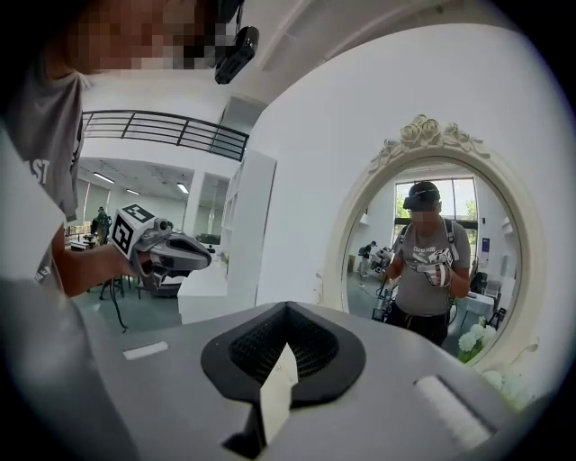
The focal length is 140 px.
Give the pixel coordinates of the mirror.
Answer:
(432, 261)

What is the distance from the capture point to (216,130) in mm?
2912

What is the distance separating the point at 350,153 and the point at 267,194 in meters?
0.808

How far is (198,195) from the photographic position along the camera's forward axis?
2.621 meters

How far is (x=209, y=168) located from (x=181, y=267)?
11.103 feet

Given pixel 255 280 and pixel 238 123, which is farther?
pixel 238 123

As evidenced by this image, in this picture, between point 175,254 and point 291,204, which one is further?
point 291,204

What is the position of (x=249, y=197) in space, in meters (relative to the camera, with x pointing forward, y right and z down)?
(1.049, -0.311, -0.281)

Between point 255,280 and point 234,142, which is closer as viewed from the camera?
point 255,280

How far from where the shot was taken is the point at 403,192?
0.939 ft

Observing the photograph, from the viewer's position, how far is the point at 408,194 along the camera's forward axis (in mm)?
276

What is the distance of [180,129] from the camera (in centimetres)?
236.1

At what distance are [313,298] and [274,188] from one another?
85.1 centimetres

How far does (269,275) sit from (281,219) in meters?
0.403

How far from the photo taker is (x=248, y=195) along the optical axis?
1043 millimetres

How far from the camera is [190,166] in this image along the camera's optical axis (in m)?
2.515

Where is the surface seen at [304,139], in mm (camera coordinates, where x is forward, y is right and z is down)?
(735, 99, -574)

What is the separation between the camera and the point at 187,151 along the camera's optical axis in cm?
247.3
